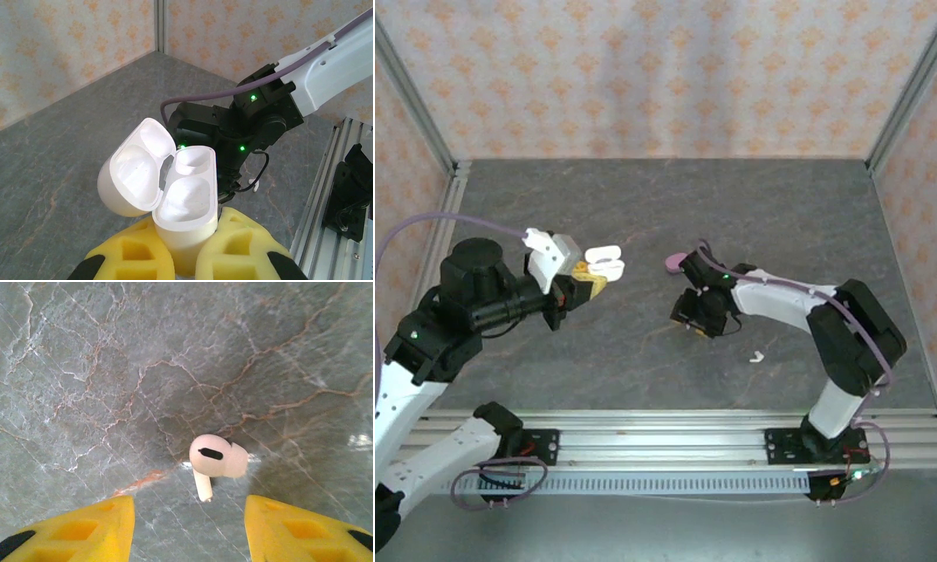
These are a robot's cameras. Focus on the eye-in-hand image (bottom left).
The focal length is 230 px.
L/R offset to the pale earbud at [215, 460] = Right by 0.9 cm
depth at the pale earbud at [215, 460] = 8.5 cm
